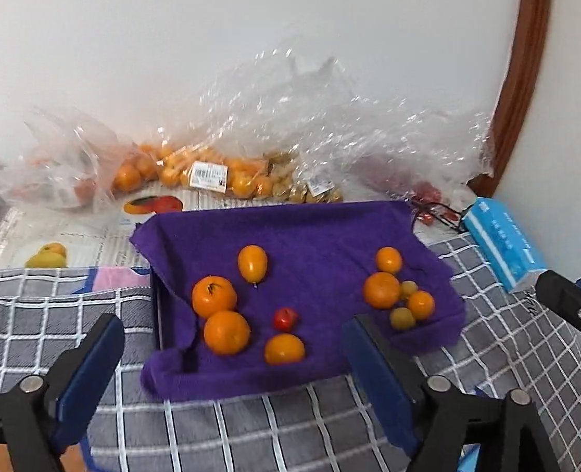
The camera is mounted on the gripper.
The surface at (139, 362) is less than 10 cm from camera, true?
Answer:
no
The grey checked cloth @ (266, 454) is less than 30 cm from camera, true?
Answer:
yes
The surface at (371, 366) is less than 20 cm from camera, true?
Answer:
yes
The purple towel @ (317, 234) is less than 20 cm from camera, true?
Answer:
no
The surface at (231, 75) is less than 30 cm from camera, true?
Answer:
no
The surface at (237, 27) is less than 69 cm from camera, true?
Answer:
yes
